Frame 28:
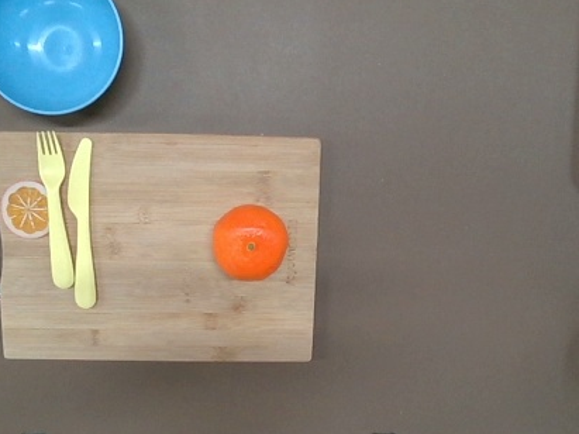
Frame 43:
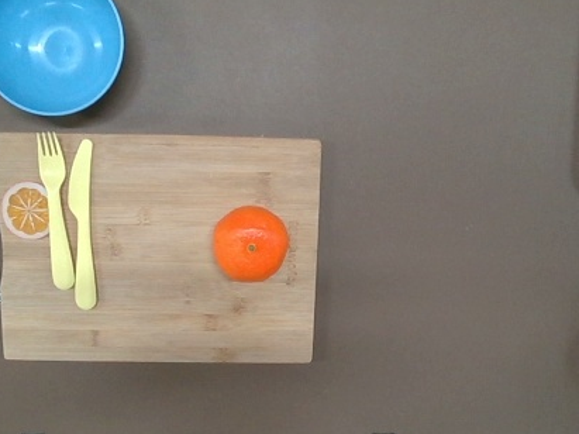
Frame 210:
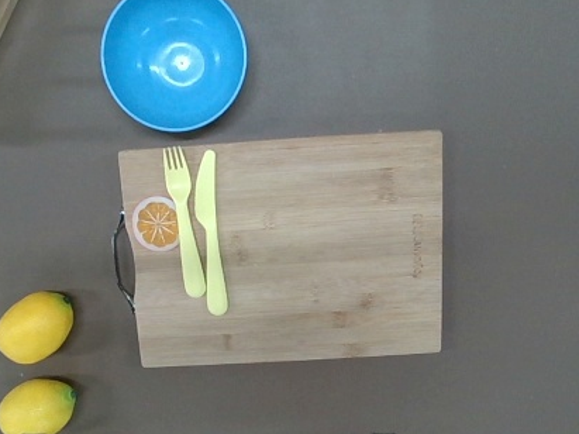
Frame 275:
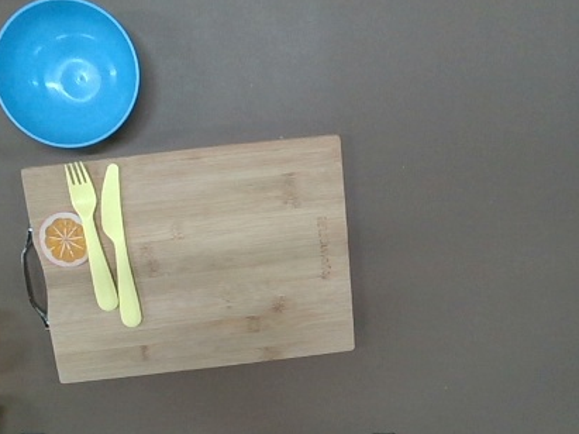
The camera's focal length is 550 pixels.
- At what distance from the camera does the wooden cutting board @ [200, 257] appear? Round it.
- 22 inches
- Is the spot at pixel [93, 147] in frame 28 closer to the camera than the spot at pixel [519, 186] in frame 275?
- yes
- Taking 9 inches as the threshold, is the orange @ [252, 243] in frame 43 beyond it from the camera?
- yes
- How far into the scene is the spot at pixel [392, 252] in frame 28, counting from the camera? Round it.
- 23 inches
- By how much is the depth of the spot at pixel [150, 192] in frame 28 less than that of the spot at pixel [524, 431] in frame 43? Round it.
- 4 inches
